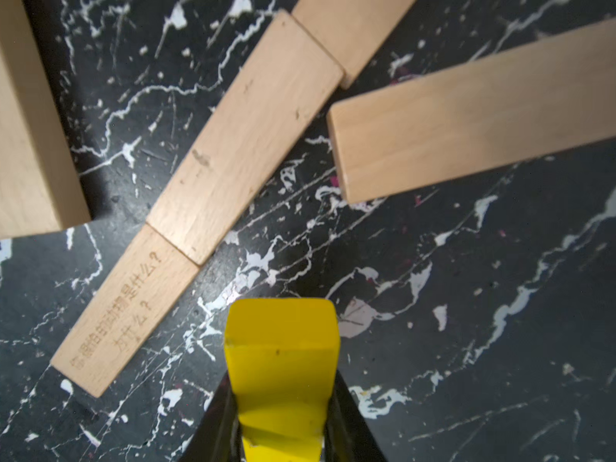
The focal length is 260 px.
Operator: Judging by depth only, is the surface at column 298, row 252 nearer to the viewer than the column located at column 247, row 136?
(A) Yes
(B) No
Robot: B
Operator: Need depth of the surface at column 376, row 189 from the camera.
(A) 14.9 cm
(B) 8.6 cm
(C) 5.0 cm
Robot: B
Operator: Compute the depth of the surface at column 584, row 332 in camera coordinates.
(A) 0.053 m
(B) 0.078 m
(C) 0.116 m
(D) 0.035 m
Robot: C
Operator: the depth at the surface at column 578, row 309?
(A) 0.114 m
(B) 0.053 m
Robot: A
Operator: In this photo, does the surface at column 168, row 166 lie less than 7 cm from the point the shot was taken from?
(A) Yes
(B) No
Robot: B
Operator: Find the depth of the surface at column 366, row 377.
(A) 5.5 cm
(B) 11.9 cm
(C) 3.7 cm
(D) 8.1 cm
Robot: B
